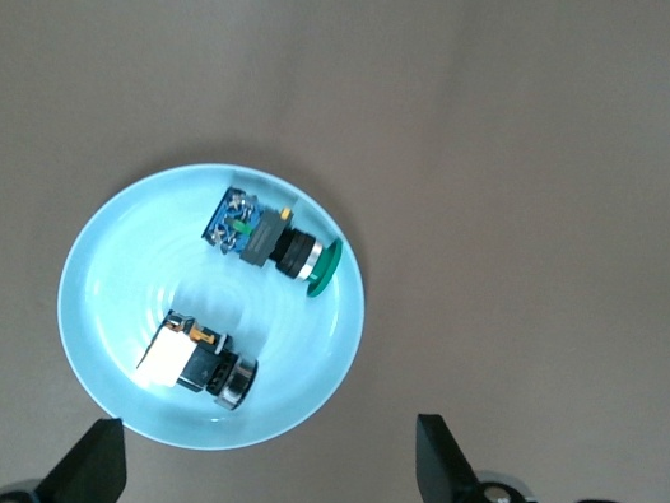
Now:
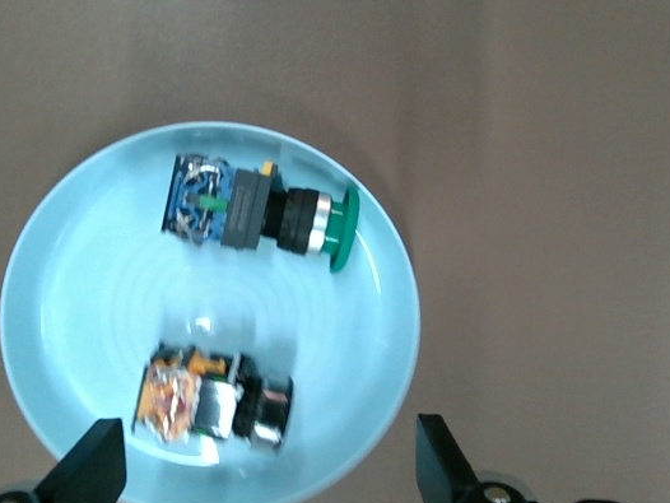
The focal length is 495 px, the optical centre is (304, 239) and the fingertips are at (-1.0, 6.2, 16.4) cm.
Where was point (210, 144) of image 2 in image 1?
[248, 183]
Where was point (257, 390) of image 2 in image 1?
[233, 363]
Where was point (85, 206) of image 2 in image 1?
[145, 200]
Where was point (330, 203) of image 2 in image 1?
[321, 249]
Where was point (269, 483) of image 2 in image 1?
[220, 431]
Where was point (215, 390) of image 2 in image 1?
[203, 355]
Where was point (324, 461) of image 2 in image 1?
[263, 424]
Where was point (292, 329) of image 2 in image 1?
[267, 325]
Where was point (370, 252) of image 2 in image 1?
[337, 288]
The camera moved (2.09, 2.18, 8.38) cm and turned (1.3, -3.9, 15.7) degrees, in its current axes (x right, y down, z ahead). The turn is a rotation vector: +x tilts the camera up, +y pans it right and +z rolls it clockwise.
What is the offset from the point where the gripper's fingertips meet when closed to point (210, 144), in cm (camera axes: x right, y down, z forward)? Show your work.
Match in image 1: (248, 183)
Lens distortion: small
Without the rotation = (248, 183) rotated by (-1.3, 3.9, -15.7) degrees = (270, 207)
Parallax in y = 207 - 144 = 63 px
Pixels from centre = 207 - 239 = -32 px
Depth = (focal length * move down - pixels from centre * move ahead) / parallax = (495 * 2.18 - (-32) * 8.38) / 63 = (1079.1 - (-268.16)) / 63 = 1347.26 / 63 = 21.4 cm
Right of the camera = (x - centre x) * depth / focal length = (210 - 304) * 21.4 / 495 = -4.1 cm
Down from the camera = (y - centre y) * depth / focal length = (144 - 239) * 21.4 / 495 = -4.1 cm
From the fingertips = (right, down, depth) - fingertips = (-4.1, -4.1, 21.4) - (-1.0, 6.2, 16.4) = (-3.1, -10.3, 5.0) cm
Between the fingers? no
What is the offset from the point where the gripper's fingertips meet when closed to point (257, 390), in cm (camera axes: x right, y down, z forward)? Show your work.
Match in image 1: (233, 363)
Lens distortion: small
Without the rotation = (233, 363) rotated by (-1.3, 3.9, -15.7) degrees = (304, 384)
Parallax in x = 304 - 257 = 47 px
Pixels from centre = 304 - 304 = 0 px
Depth = (focal length * move right - pixels from centre * move ahead) / parallax = (495 * 2.09 - 0 * 8.38) / 47 = (1034.55 - 0) / 47 = 1034.55 / 47 = 22.0 cm
Right of the camera = (x - centre x) * depth / focal length = (257 - 304) * 22.0 / 495 = -2.1 cm
Down from the camera = (y - centre y) * depth / focal length = (390 - 239) * 22.0 / 495 = 6.7 cm
From the fingertips = (right, down, depth) - fingertips = (-2.1, 6.7, 22.0) - (-1.0, 6.2, 16.4) = (-1.1, 0.5, 5.6) cm
Between the fingers? no
